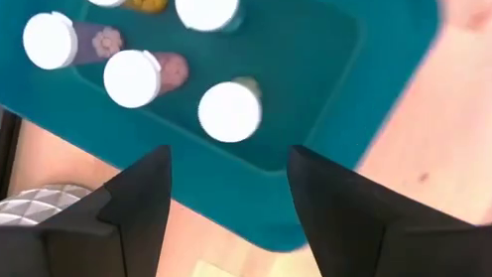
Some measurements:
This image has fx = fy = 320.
Q: How long is a straight line from the fingertips to the round white cap near (229, 112), in inches?
A: About 1.2 inches
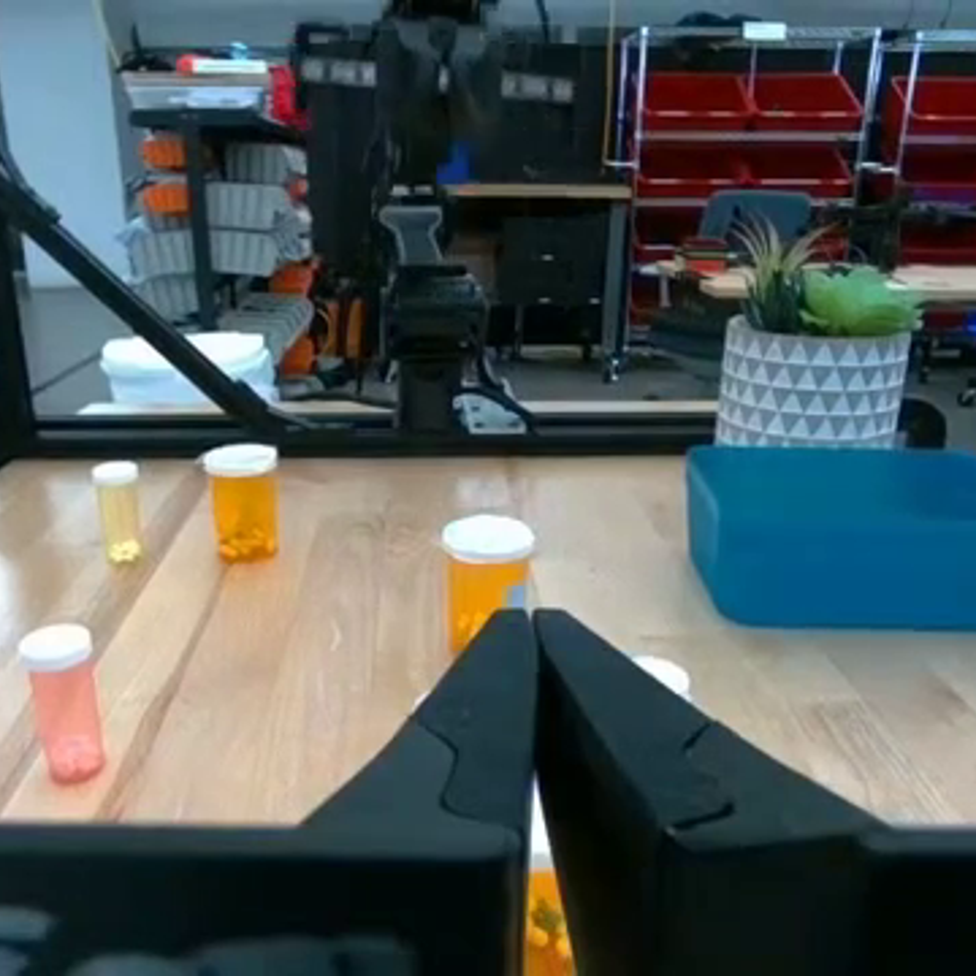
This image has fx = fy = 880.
Q: How long is a straight line from the fingertips to the cap near (52, 649), in inches?
A: About 11.2 inches
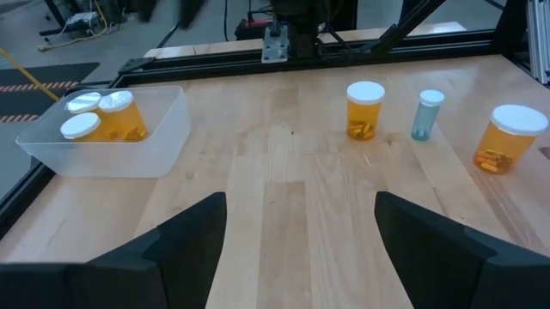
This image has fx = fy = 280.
Q: How long is a straight line from the fingertips to the small pale bottle near (432, 98), in inches?
A: About 11.3 inches
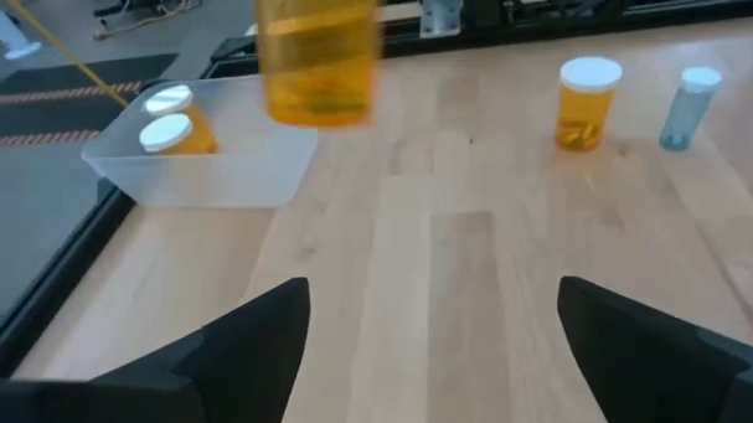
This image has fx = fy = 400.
Q: How long is a straight line from the fingertips to the small pale bottle near (701, 78), in inches?
A: About 12.1 inches
